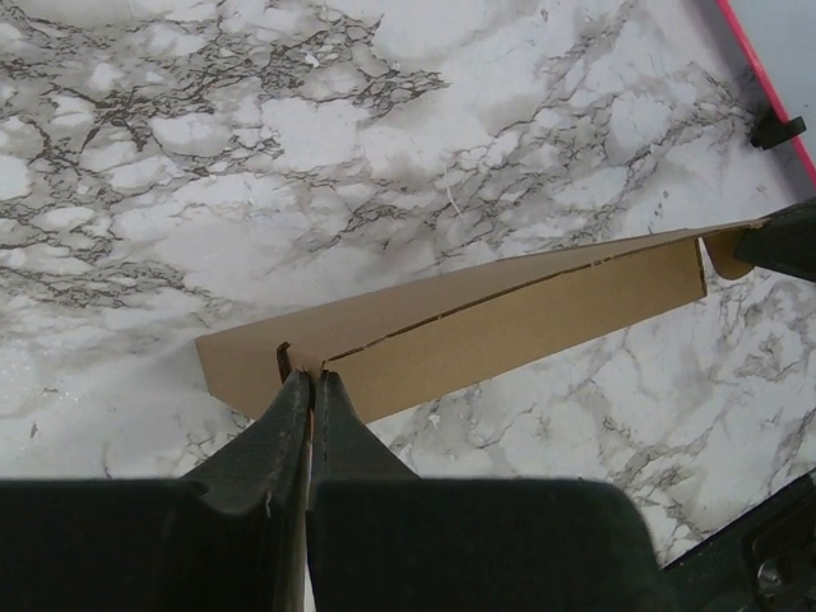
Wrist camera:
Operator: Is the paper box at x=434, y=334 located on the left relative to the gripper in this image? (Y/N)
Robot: N.
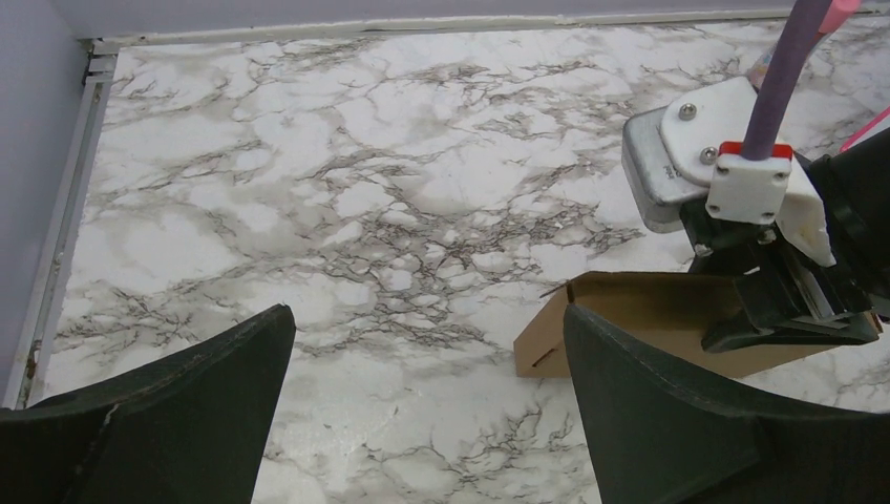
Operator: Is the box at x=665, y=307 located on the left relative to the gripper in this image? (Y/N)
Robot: N.
